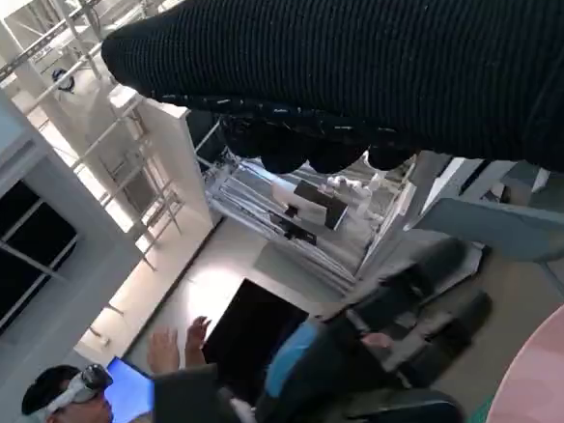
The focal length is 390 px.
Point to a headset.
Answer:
(69, 388)

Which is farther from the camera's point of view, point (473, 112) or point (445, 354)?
point (445, 354)

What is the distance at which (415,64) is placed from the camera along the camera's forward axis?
7.3 centimetres

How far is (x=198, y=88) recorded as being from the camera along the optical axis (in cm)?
8.7

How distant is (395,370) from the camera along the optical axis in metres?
0.210

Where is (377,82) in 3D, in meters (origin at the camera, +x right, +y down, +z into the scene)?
(0.019, -0.026, 0.077)

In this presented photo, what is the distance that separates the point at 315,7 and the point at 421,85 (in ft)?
0.087

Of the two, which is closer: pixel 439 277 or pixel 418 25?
pixel 418 25

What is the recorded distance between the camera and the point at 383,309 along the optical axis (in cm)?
19.6

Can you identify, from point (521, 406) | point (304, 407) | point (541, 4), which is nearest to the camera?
point (541, 4)

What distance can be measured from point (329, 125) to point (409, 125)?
1.7 centimetres

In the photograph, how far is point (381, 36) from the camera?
0.243 feet

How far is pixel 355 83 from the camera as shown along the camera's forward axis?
7.8cm

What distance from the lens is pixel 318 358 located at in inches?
7.33

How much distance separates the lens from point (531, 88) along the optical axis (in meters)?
0.068

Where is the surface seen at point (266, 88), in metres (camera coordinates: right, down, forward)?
(-0.003, -0.027, 0.084)

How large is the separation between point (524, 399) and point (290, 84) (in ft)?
1.059
